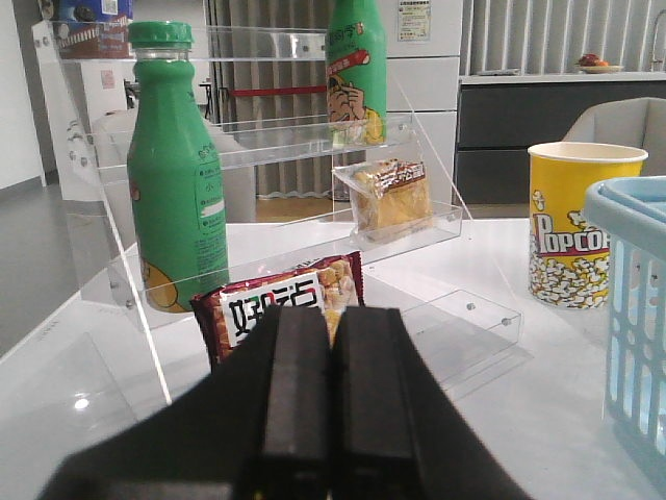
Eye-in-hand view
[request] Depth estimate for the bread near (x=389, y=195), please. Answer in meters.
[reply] about 0.496 m
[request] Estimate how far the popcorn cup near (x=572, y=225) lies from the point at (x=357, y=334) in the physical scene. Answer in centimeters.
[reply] about 52.3 cm
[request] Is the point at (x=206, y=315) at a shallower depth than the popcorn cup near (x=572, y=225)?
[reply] yep
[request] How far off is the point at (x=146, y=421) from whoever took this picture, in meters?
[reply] about 0.070 m
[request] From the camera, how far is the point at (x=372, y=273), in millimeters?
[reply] about 716 mm
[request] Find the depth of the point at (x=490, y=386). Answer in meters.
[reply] about 0.457 m
